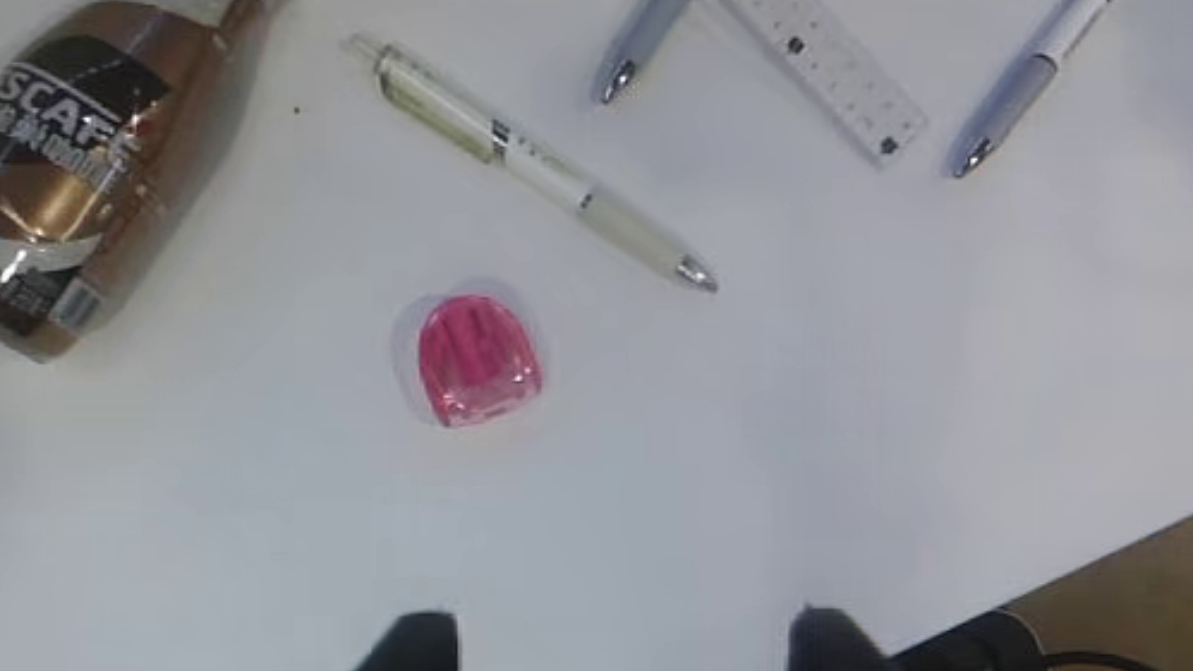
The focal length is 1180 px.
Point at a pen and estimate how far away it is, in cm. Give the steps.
Pixel: (413, 87)
Edge pixels: (351, 47), (718, 282)
Size in the image = √((718 − 351)² + (282 − 47)²) = 436 px
Actual size ≈ 15.0 cm
Distance from the camera = focal length × actual size ÷ size in the image = 1180 × 15.0 ÷ 436 = 40.6 cm
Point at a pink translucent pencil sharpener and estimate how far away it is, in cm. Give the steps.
Pixel: (482, 370)
Edge pixels: (456, 298), (495, 416)
Size in the image = √((495 − 456)² + (416 − 298)²) = 124 px
Actual size ≈ 4.1 cm
Distance from the camera = focal length × actual size ÷ size in the image = 1180 × 4.1 ÷ 124 = 39.0 cm
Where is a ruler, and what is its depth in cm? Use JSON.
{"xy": [810, 41], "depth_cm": 42.7}
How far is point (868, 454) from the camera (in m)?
0.418
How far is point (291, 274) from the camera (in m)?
0.394
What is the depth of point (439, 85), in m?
0.401
